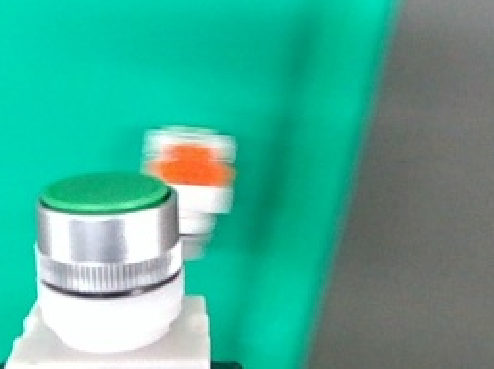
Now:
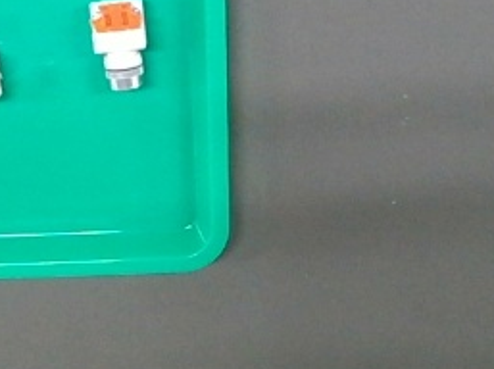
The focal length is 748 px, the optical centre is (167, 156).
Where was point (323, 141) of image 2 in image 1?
[419, 346]
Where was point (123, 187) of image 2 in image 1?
hidden
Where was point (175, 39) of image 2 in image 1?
[257, 191]
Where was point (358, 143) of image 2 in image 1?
[462, 355]
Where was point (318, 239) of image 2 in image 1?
out of view
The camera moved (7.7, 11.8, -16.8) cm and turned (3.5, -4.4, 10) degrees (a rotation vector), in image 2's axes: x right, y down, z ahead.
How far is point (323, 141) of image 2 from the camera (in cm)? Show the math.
Match in image 1: (419, 346)
Lens distortion: small
Without the rotation = (419, 346) rotated by (-3.5, 4.4, -10) degrees = (524, 348)
Shift in y = 348 - 141 = 207 px
Pixels from centre = 348 - 156 = 192 px
Depth = (focal length · move down - pixels from centre · move ahead) / shift = (748 · 11.8 - 192 · (-16.8)) / 207 = (8826.4 - (-3225.6)) / 207 = 12052 / 207 = 58.2 cm
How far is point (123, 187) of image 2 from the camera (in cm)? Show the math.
Match in image 1: hidden, so can't triangulate
Estimated depth ≈ 59.1 cm
